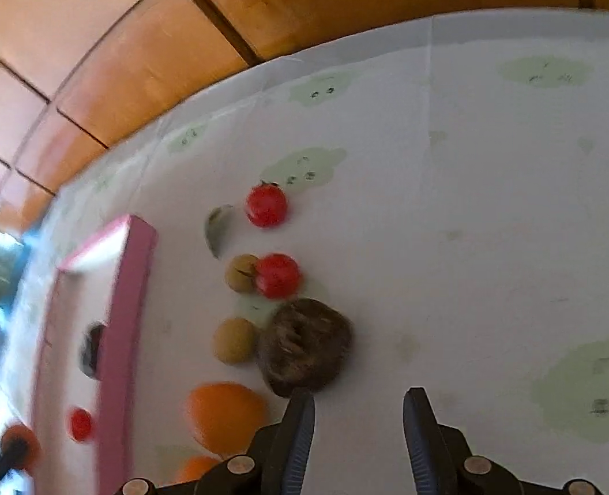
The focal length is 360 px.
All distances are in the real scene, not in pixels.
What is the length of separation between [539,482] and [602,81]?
0.251 meters

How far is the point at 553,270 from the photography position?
0.134m

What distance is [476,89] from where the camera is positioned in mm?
206

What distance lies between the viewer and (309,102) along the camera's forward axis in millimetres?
287

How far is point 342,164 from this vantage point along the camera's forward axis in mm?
231

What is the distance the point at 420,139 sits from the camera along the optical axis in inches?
8.23

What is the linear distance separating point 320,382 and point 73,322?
34.0 centimetres

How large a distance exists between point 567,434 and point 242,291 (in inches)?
7.46

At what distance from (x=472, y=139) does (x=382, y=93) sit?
0.289ft

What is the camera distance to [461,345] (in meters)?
0.142

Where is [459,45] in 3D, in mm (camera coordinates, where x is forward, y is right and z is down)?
(236, 116, -171)

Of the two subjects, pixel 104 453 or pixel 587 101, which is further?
pixel 104 453

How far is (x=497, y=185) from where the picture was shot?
168 mm

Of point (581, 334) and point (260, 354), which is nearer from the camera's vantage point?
point (581, 334)

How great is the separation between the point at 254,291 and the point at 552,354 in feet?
0.539

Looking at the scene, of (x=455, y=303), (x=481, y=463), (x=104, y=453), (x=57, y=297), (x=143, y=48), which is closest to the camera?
(x=481, y=463)

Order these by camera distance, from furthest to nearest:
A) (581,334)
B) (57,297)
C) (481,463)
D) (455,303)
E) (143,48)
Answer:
(143,48), (57,297), (455,303), (581,334), (481,463)

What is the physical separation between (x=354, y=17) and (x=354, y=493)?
1.351 ft

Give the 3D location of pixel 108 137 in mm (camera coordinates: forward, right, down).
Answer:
(577, -375, -218)

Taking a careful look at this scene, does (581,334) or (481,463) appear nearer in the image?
(481,463)

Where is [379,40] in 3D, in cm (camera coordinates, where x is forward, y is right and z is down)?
(29.0, 6.1, -20.0)

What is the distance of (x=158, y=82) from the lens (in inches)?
17.87

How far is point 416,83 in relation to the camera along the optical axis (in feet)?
0.772
